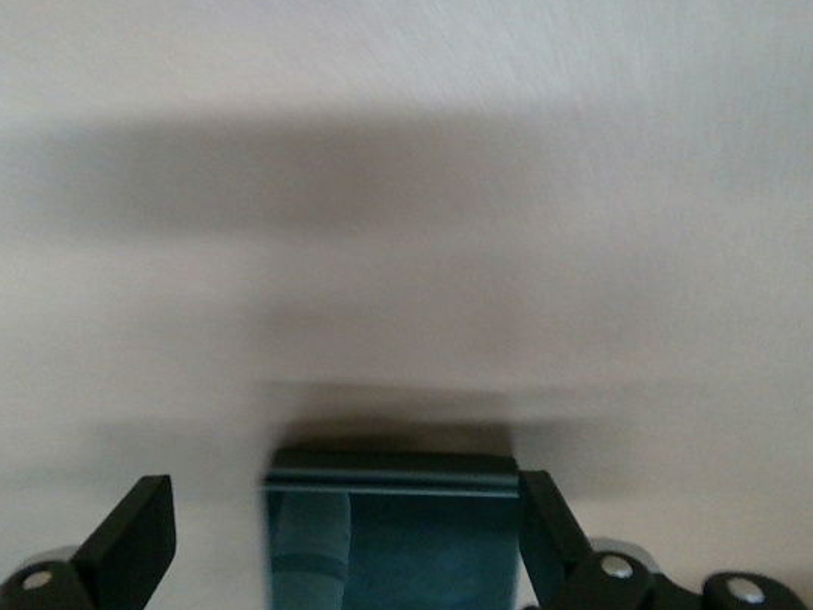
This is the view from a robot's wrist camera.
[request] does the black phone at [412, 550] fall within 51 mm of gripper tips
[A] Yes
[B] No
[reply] [A]
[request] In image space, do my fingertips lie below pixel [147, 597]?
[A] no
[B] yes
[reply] [A]
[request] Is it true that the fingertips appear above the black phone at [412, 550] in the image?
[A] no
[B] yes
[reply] [B]
